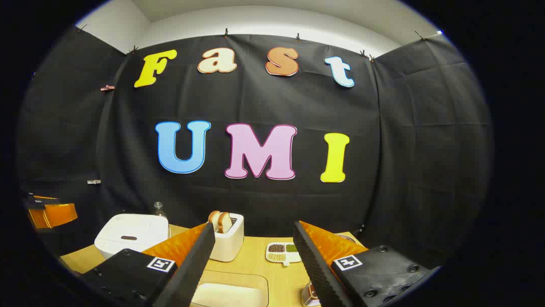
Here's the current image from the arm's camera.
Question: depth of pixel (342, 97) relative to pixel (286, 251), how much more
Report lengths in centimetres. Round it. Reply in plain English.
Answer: The offset in depth of pixel (342, 97) relative to pixel (286, 251) is 32 cm.

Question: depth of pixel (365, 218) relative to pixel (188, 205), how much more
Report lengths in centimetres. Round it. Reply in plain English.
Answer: The offset in depth of pixel (365, 218) relative to pixel (188, 205) is 15 cm.

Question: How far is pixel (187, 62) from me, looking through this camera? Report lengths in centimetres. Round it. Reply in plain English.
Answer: The distance from the camera to pixel (187, 62) is 74 cm.

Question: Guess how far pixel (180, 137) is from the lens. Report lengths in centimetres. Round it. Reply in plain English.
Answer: The distance between the lens and pixel (180, 137) is 74 cm.

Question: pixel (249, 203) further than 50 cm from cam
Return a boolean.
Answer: true

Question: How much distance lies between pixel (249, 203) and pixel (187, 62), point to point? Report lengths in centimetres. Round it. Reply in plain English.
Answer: Straight-line distance, pixel (249, 203) to pixel (187, 62): 101 cm.

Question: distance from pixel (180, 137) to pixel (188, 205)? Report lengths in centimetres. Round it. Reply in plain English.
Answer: In the real scene, pixel (180, 137) and pixel (188, 205) are separated by 42 cm, point to point.

